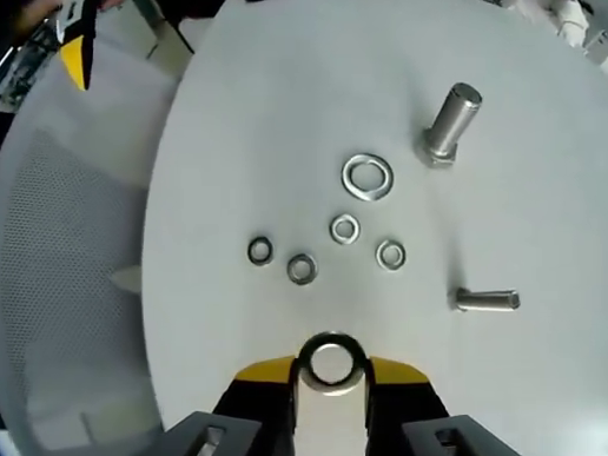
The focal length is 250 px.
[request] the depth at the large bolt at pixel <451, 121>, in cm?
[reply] 11.7 centimetres.
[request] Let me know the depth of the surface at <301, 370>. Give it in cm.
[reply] 10.7 centimetres.
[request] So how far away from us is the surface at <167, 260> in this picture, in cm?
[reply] 17.0 centimetres.
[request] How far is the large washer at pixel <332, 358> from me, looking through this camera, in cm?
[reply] 13.7 centimetres.
